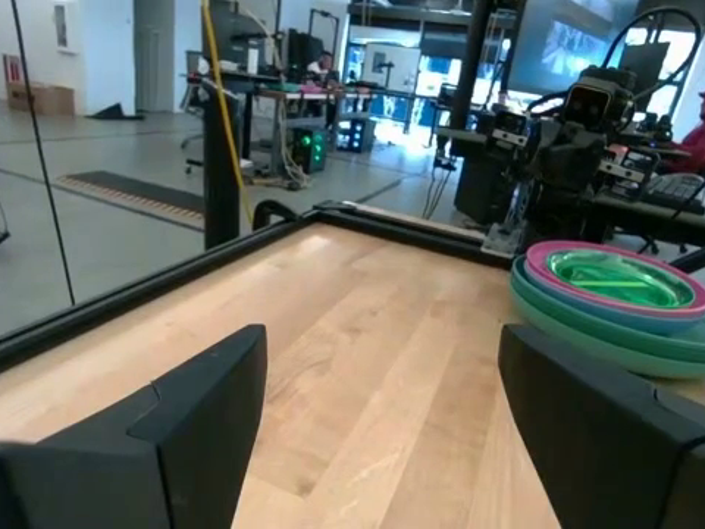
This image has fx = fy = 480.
In the depth comparison of point column 34, row 303 and point column 309, row 99, the closer one is point column 34, row 303.
Of point column 157, row 196 and point column 601, row 125, the one farther from the camera is point column 157, row 196.
Between point column 238, row 337 and point column 328, row 234, the more distant from the lens is point column 328, row 234.
Point column 328, row 234 lies at a distance from point column 157, row 196 of about 3.37m.
As the crow flies, point column 34, row 303 to point column 309, row 99 is 3.16m.
From the viewpoint of this photo, point column 337, row 43 is 4.72m away.
